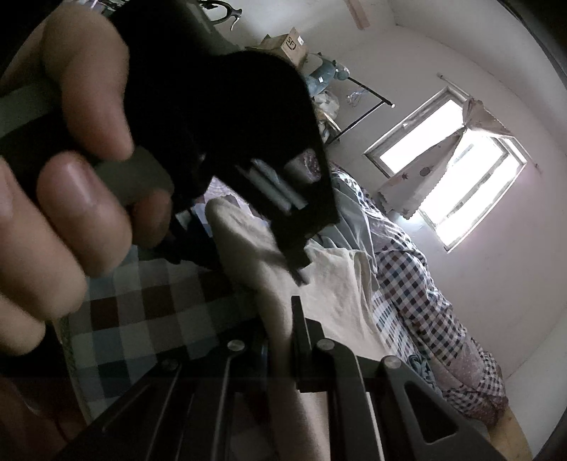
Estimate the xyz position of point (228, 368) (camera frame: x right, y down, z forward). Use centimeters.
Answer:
(-1.9, 4.7, 7.3)

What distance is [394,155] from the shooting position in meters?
1.41

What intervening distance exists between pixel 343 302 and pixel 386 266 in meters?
0.68

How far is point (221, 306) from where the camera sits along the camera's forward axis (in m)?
0.15

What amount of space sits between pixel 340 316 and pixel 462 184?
1657mm

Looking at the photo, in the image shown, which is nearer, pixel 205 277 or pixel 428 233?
pixel 205 277

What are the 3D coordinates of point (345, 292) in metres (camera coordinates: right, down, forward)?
(0.082, 0.057, 0.261)

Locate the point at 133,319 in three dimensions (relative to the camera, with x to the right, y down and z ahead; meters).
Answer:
(-0.099, 0.050, 0.118)

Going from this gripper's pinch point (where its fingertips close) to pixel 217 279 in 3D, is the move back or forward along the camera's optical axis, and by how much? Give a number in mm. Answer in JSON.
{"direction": "forward", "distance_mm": 32}

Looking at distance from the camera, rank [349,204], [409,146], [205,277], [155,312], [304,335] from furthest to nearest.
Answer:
[409,146] → [349,204] → [205,277] → [155,312] → [304,335]

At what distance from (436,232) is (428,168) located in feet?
1.44

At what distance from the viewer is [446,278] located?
109.2 centimetres

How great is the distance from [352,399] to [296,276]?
4.03 inches

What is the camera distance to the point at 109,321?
10.7cm

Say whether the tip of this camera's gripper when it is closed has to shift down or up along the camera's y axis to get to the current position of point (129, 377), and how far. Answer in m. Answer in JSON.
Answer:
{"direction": "down", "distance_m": 0.045}

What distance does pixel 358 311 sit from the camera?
0.877ft

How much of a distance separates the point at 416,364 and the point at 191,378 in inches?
24.41

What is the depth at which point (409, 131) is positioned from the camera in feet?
4.37

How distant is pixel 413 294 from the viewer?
2.534 feet

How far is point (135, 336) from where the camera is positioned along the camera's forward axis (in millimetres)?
112

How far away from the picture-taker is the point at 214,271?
0.16 m

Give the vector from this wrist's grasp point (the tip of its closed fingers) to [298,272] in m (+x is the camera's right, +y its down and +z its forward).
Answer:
(0.012, -0.018, 0.019)

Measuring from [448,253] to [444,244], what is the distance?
82 mm

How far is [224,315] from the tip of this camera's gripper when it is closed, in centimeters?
4.6

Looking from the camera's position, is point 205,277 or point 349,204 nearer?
point 205,277

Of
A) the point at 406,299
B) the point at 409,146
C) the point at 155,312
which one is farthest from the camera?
the point at 409,146

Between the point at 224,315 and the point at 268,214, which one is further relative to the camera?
the point at 224,315
